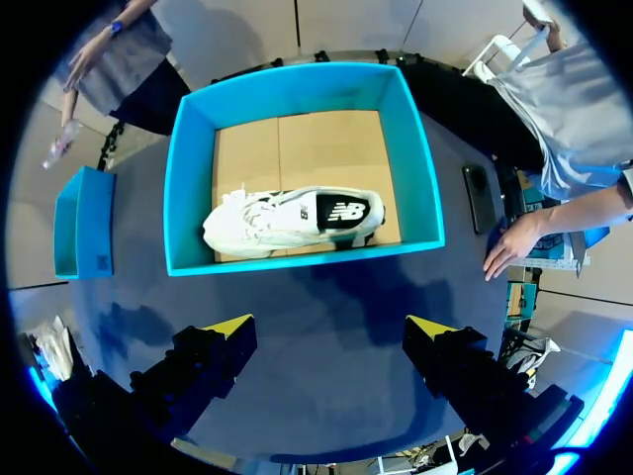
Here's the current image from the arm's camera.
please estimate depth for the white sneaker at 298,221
25.7 centimetres

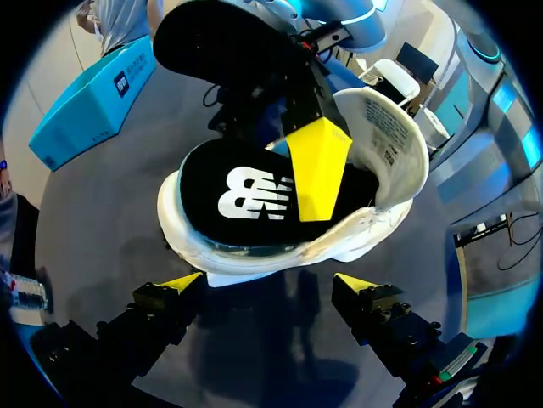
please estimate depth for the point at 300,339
15.6 centimetres

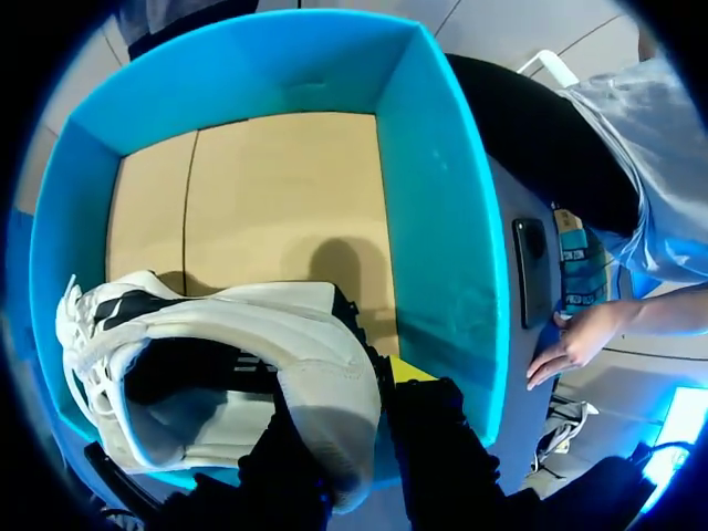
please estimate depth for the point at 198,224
18.1 centimetres

